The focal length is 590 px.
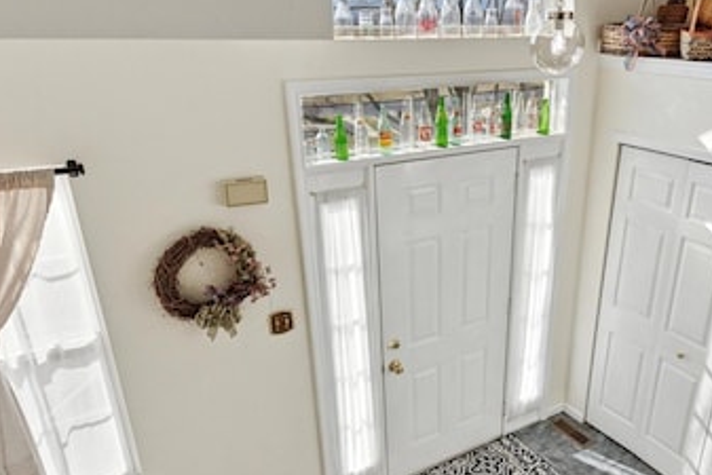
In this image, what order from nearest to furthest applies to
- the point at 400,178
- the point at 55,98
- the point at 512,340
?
1. the point at 55,98
2. the point at 400,178
3. the point at 512,340

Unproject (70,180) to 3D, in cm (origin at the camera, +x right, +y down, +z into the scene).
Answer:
(-102, -20, 241)

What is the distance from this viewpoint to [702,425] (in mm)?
2995

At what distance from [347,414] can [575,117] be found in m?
2.15

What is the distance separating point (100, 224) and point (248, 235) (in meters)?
0.56

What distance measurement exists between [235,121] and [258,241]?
1.72 feet

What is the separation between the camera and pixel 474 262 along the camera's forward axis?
3.34 m

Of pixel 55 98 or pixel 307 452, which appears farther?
pixel 307 452

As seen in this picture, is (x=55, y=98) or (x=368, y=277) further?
(x=368, y=277)

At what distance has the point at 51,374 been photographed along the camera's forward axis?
2632 mm

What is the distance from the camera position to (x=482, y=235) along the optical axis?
3303 millimetres

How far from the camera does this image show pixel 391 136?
3.03 m

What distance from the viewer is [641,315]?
332 cm

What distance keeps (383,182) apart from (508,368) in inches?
61.9

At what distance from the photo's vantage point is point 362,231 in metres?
2.99

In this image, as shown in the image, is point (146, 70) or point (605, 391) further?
point (605, 391)

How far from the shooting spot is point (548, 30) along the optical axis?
2.07m

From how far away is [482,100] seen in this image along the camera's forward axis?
3.20 meters

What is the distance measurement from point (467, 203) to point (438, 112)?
20.3 inches

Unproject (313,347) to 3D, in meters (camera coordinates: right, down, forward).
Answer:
(-0.19, 0.56, 3.00)

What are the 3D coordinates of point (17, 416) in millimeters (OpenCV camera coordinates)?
(-1271, 703, 2451)

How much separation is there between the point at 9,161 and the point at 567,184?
271 centimetres

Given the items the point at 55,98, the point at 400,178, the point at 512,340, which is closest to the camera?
the point at 55,98
